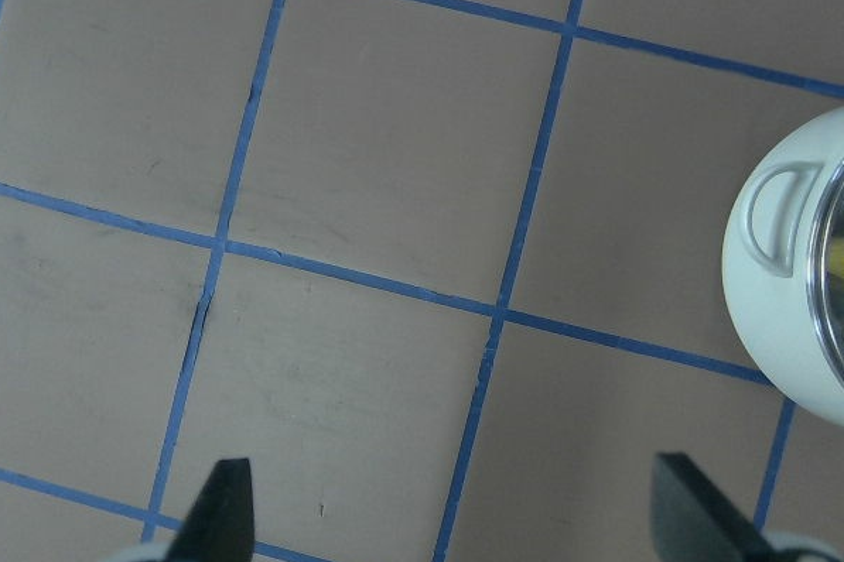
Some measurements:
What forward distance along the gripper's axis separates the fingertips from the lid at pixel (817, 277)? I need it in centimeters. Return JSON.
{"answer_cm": 24}

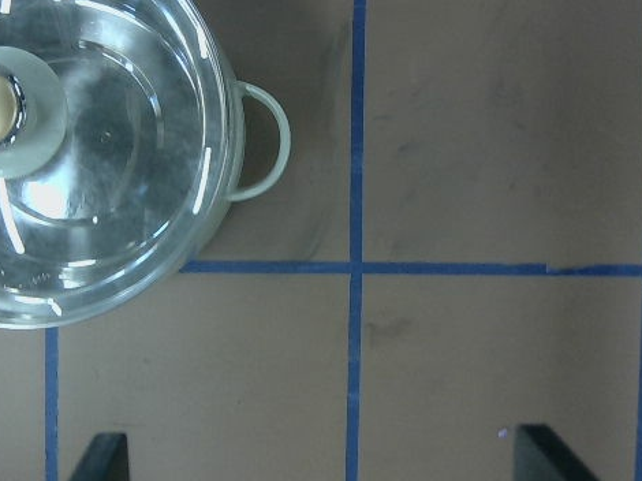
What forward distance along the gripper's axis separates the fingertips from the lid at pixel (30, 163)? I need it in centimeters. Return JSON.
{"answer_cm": 18}

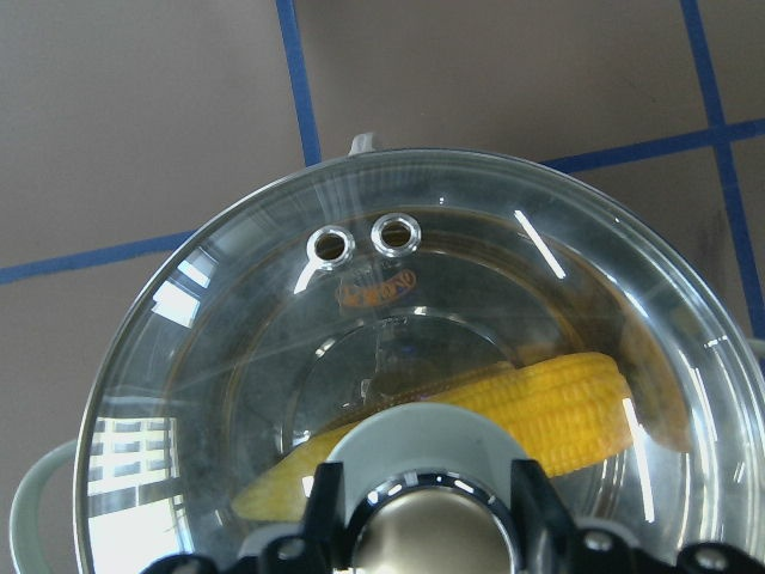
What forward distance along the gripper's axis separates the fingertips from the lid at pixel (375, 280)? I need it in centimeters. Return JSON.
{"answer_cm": 11}

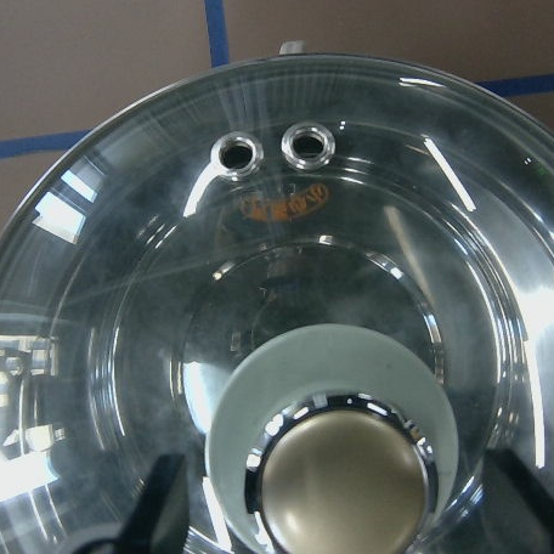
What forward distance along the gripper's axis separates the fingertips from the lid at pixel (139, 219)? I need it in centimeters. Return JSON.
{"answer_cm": 5}

